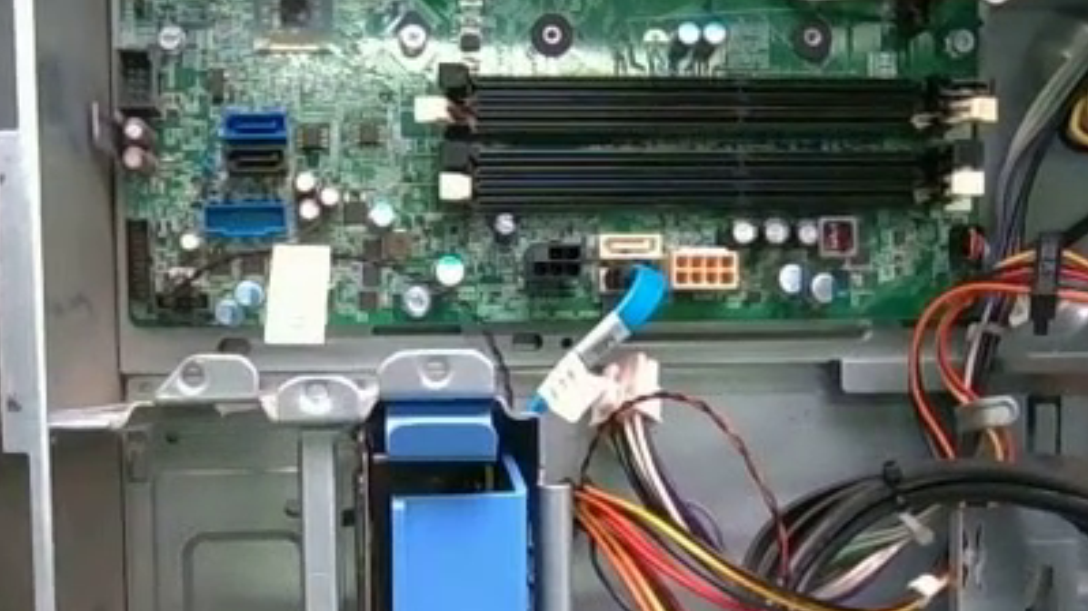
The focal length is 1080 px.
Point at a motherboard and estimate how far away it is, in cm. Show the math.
Pixel: (467, 28)
Edge pixels: (118, 43), (977, 43)
Size in pixels = 977 − 118 = 859 px
Physical size ≈ 24.4 cm
Depth = focal length × physical size / size in pixels = 1080 × 24.4 / 859 = 30.7 cm
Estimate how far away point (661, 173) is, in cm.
30.1
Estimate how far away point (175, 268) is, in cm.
29.4
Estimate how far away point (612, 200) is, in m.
0.301
